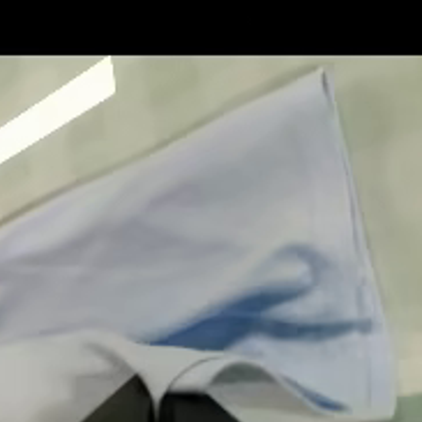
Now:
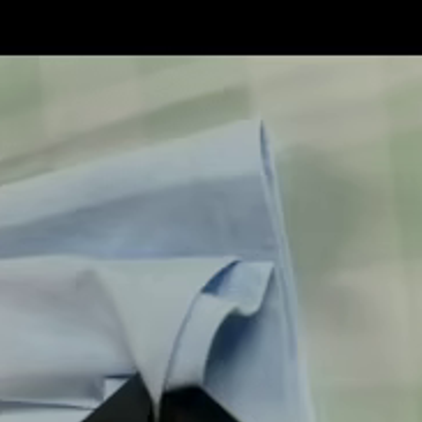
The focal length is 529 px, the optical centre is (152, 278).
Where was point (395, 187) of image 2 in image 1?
out of view
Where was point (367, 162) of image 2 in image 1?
out of view
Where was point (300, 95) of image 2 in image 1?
out of view
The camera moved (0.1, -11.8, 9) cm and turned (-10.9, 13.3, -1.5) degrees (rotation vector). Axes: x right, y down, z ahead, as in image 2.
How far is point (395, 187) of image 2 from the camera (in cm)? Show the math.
In image 1: out of view, so can't triangulate
Estimated depth ≈ 16.7 cm
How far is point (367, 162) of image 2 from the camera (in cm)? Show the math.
In image 1: out of view, so can't triangulate
Estimated depth ≈ 16.9 cm
